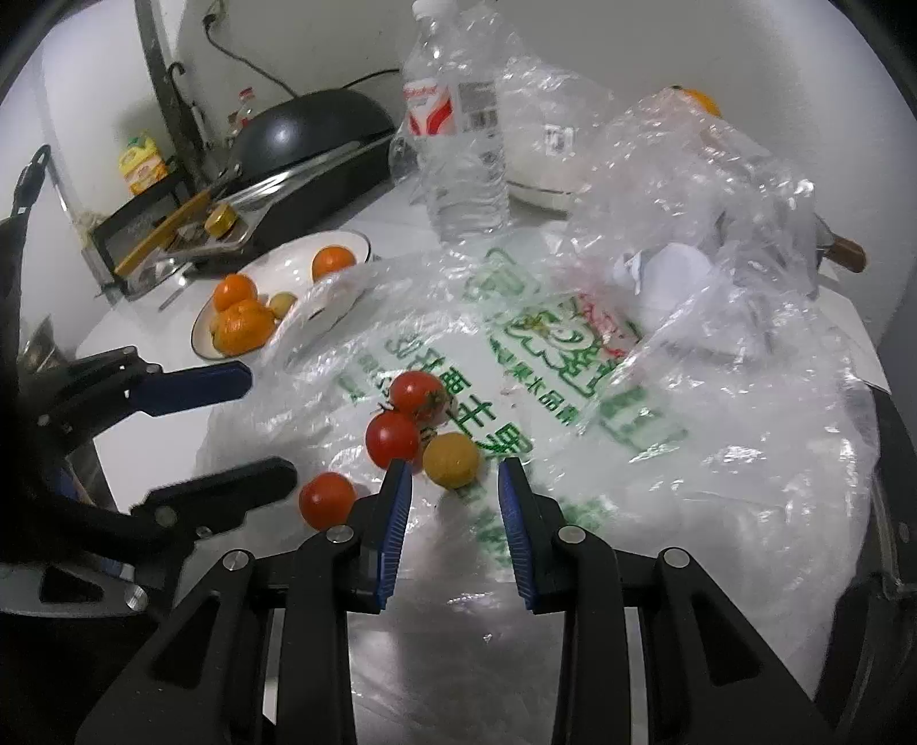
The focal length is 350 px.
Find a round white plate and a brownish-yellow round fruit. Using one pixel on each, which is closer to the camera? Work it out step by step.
Round white plate: pixel (285, 270), depth ≈ 32.0 cm
Brownish-yellow round fruit: pixel (450, 456), depth ≈ 14.6 cm
Compare the depths: 14.6 < 32.0
Closer: brownish-yellow round fruit
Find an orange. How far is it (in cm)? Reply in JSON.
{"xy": [236, 288], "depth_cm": 26.2}
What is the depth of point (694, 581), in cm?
5.5
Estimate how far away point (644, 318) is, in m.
0.160
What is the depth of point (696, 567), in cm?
5.9
